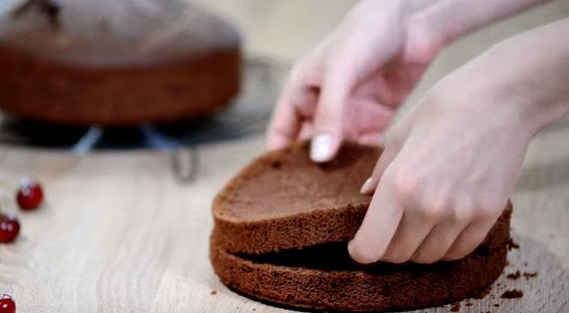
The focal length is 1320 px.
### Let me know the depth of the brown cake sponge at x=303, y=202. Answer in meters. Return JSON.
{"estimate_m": 0.766}

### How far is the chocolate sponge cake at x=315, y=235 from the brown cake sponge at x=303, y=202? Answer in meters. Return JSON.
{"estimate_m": 0.035}

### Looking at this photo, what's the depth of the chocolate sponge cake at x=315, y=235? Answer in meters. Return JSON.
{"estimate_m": 0.736}

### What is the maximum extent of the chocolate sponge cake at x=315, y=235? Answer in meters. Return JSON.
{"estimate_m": 0.164}

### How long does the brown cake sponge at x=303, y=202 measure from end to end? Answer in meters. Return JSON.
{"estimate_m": 0.173}

